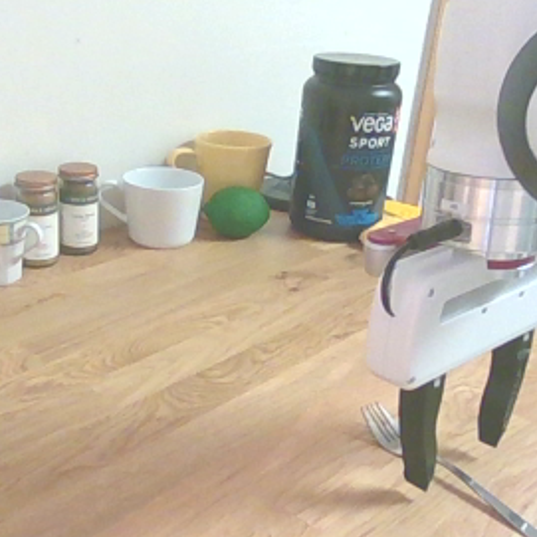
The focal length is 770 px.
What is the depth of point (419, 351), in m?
0.468
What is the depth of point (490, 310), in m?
0.506
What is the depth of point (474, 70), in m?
0.445
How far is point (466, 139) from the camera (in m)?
0.463
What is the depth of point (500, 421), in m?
0.584
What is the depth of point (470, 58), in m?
0.445
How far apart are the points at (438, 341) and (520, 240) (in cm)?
7.7
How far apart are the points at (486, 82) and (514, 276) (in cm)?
14.2
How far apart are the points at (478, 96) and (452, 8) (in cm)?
5.5
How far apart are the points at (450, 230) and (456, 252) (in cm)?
1.4
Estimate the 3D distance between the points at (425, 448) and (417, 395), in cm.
4.3
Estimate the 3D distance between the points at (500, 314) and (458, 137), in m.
0.127
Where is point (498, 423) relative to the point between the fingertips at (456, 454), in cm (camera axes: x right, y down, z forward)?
3.6, -2.2, 1.1
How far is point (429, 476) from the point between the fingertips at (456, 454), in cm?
5.0
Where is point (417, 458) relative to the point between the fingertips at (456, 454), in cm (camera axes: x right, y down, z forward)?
-4.1, -0.4, -3.5
